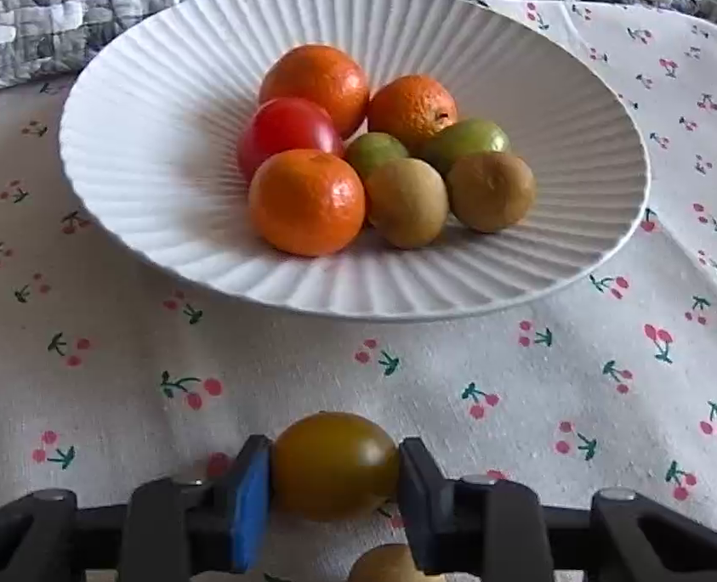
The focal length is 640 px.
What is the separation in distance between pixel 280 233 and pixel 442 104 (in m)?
0.094

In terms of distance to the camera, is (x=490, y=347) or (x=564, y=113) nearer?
(x=490, y=347)

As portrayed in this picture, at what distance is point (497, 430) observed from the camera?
0.182 metres

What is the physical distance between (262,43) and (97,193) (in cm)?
13.0

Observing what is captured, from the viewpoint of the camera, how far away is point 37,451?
0.158 metres

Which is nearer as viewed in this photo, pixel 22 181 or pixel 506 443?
pixel 506 443

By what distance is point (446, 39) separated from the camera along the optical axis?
283 millimetres

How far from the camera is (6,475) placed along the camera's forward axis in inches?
6.01

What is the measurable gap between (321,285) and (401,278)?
24mm

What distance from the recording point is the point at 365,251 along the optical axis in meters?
0.200

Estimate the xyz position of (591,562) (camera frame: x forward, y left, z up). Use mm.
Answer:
(89, -37, -43)

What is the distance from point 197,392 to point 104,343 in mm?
35

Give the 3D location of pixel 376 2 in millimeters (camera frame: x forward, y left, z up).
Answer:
(290, -10, 143)

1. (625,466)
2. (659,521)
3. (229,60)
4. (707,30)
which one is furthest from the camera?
(707,30)

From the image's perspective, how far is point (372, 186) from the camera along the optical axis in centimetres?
19.4

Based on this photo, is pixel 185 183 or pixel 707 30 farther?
pixel 707 30

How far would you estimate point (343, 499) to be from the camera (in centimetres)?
13.7

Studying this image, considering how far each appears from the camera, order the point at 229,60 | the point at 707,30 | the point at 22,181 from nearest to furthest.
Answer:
the point at 22,181, the point at 229,60, the point at 707,30

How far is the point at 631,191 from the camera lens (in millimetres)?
201

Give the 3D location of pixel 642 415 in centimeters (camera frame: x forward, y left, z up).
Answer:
(18.7, -9.2, -4.0)

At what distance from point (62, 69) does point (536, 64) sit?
0.226 meters

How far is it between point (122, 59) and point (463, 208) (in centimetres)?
15.1

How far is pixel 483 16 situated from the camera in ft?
0.929
